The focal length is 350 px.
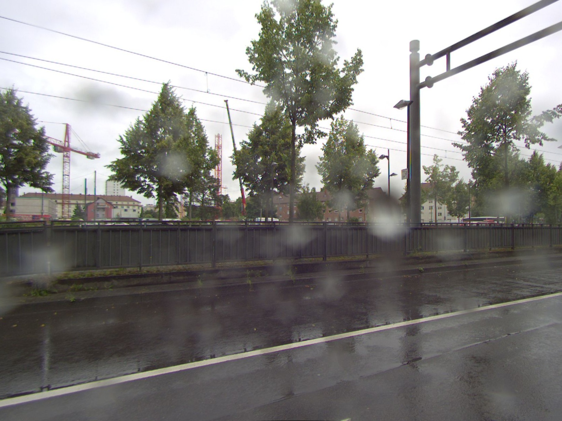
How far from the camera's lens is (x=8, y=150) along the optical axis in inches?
951

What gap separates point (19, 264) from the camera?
19.6 ft

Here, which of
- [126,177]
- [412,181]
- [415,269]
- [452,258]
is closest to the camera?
[415,269]

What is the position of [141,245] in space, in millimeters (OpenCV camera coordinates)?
(-2690, 656, 6820)

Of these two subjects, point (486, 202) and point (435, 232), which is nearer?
point (435, 232)

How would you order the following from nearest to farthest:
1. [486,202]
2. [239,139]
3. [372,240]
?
1. [372,240]
2. [239,139]
3. [486,202]

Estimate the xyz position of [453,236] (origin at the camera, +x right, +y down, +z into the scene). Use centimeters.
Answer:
(571, 84, 1112)

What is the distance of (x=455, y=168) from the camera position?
89.5 ft

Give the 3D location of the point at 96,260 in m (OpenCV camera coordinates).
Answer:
(-3.44, 0.89, 6.65)

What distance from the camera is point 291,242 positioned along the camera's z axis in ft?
27.2

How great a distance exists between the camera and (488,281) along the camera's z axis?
39.3 ft

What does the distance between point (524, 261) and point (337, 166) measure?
1320 centimetres

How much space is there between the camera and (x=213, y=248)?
7.40 m

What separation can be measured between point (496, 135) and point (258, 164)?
2203cm

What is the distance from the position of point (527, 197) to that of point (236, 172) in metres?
50.4

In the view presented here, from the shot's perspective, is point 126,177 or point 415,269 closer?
point 415,269

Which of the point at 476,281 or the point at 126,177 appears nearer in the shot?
the point at 476,281

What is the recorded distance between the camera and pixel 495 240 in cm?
1228

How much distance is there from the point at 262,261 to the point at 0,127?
24945 mm

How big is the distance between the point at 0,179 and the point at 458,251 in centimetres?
2853

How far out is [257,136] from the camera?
33735 millimetres

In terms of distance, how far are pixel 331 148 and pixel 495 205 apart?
43139mm

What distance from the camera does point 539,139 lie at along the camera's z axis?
12.1 metres
